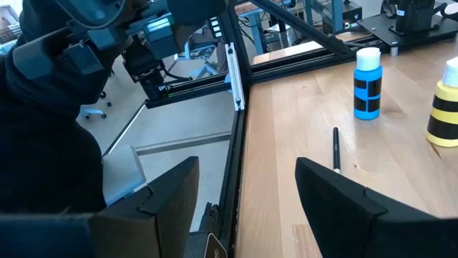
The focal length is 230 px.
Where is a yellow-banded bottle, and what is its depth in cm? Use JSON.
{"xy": [442, 125], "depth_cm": 25.4}
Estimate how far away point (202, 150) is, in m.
1.73
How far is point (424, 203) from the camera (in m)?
0.23
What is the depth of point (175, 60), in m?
3.80
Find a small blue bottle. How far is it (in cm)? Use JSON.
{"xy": [368, 71], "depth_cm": 30.4}
